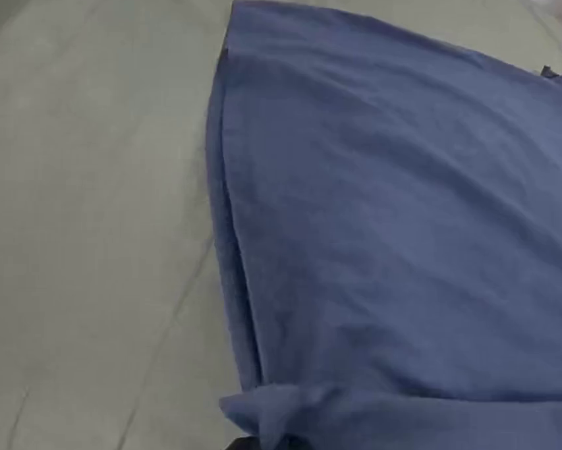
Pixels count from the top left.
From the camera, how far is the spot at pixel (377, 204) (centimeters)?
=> 25.5
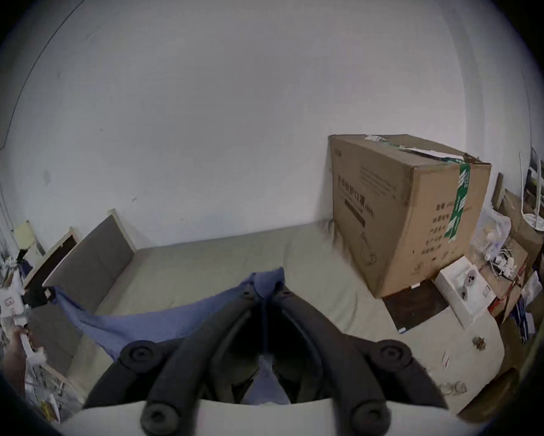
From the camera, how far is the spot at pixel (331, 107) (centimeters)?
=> 73.7
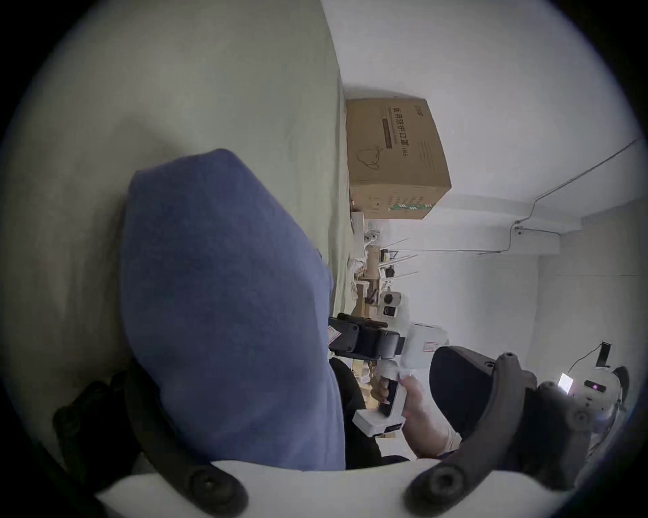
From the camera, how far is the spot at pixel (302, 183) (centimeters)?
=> 19.7
